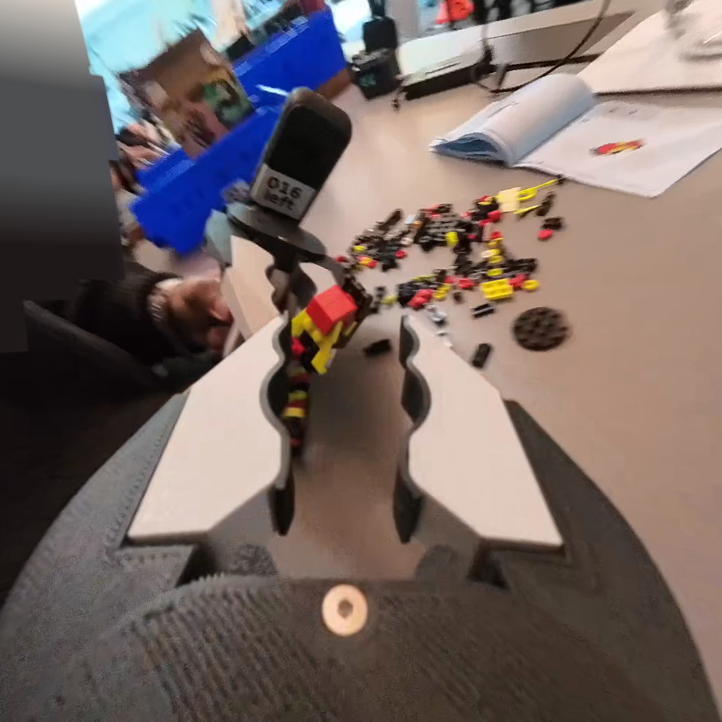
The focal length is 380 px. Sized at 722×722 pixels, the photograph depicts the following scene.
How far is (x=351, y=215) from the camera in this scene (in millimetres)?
439

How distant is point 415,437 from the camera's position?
8.2cm

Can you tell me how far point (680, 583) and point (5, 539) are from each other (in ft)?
0.99

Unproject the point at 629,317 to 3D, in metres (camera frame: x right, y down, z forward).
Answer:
(0.151, -0.025, 0.217)

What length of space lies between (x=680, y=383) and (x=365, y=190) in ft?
1.26

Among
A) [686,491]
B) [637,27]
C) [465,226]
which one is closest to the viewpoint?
[686,491]

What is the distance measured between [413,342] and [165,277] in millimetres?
284

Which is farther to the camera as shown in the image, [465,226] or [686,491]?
[465,226]

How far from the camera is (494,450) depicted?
0.262ft

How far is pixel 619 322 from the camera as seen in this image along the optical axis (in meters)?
0.22

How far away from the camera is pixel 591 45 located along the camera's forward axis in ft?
1.45

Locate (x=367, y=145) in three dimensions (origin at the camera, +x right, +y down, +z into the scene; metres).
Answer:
(0.009, -0.322, 0.552)

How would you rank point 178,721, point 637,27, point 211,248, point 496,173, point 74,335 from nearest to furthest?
1. point 178,721
2. point 211,248
3. point 74,335
4. point 496,173
5. point 637,27

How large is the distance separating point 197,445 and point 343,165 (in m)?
0.56

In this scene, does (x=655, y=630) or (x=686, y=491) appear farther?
(x=686, y=491)

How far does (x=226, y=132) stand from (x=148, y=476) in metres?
0.70

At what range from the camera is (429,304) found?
0.956 feet

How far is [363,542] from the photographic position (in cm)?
20.3

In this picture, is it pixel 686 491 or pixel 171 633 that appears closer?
pixel 171 633

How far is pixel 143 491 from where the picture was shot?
0.07 meters

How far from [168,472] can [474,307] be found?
0.767ft

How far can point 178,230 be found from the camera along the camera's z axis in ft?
1.86

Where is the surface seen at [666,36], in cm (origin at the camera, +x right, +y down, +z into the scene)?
(30.2, -32.2, 37.5)
